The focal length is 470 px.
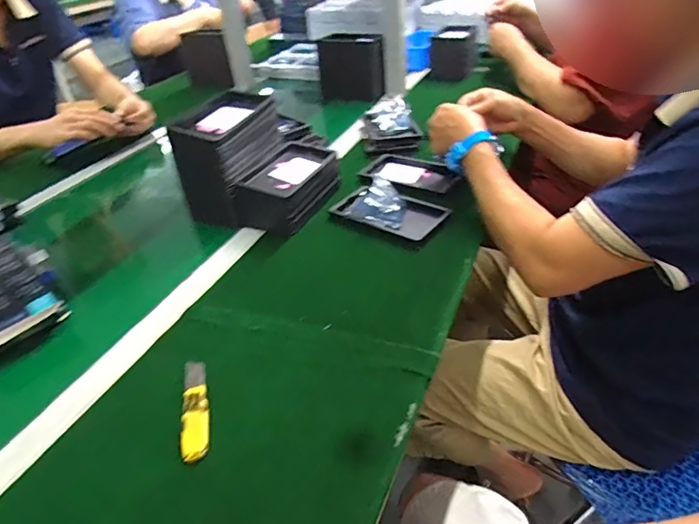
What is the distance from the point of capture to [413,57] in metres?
1.164

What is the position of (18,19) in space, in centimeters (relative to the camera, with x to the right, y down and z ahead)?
(-75.8, -55.5, 107.5)

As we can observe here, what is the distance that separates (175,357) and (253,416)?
0.129 m

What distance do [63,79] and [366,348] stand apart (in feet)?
3.945

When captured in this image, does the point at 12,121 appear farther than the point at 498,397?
Yes

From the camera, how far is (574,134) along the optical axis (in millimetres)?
786

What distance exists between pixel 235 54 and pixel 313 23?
1.075ft

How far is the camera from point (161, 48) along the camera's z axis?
1311 millimetres

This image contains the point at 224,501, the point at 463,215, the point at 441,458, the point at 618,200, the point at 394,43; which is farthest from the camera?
the point at 394,43

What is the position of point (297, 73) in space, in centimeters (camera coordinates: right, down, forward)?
(-13.7, -50.0, 124.9)

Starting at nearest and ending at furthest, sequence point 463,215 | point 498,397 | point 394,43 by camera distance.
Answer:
point 463,215 < point 498,397 < point 394,43

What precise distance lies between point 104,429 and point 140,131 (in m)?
0.749

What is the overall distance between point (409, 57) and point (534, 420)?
34.91 inches

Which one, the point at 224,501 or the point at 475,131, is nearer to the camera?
the point at 224,501

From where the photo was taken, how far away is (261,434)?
421 millimetres

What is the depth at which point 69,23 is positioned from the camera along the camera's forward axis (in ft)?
3.950

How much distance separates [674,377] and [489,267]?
16.54 inches

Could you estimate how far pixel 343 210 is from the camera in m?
0.694

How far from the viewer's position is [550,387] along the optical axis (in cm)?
70.9

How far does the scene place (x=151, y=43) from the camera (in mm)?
1315

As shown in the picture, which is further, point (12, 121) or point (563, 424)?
point (12, 121)

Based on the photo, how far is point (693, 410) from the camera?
0.623m

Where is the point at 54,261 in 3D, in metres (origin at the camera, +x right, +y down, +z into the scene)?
(-0.795, -0.002, 1.267)
